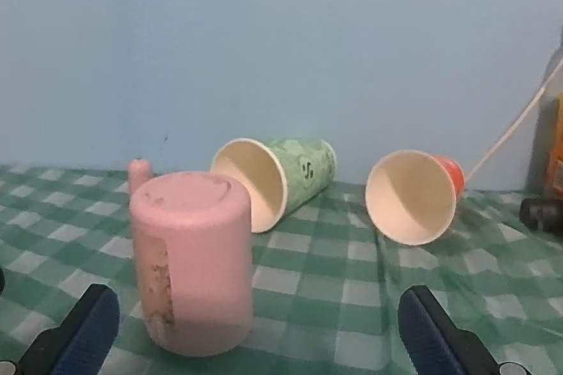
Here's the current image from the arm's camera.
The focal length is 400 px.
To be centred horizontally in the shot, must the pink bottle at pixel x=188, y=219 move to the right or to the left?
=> right
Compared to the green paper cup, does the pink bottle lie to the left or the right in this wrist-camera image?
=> left
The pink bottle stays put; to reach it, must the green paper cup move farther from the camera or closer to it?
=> closer
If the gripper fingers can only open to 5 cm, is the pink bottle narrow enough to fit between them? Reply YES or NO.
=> NO
